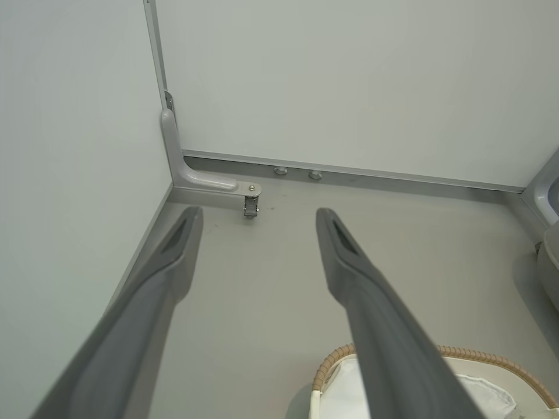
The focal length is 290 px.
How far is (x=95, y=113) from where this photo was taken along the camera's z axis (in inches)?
12.87

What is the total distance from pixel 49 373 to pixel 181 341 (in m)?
0.208

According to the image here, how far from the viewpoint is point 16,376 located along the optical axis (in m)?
0.252

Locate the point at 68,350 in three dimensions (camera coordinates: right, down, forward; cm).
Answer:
(-26.5, 17.9, 33.2)

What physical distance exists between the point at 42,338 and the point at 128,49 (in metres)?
0.391

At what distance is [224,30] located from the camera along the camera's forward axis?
534 millimetres

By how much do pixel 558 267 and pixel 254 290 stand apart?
57.2cm

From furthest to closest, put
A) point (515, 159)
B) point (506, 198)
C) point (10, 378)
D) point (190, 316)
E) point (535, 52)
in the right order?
point (506, 198) → point (515, 159) → point (535, 52) → point (190, 316) → point (10, 378)

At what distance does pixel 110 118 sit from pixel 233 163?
49.9cm

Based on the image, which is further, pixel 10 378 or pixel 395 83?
pixel 395 83

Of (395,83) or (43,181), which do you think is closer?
(43,181)

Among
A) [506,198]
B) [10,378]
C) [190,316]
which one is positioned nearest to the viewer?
[10,378]

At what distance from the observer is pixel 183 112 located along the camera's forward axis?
0.657 meters

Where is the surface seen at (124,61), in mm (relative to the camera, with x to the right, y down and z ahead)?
(-220, -212, 377)

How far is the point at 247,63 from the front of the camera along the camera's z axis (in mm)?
579

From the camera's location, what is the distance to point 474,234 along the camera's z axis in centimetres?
76.3

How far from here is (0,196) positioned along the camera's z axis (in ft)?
0.700

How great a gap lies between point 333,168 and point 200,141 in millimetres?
357

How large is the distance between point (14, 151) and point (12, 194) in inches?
1.51

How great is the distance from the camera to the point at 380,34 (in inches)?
21.38

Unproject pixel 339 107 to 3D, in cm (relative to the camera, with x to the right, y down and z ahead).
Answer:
(13.5, -23.1, 65.0)

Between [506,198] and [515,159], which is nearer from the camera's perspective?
[515,159]

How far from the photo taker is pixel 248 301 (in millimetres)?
551
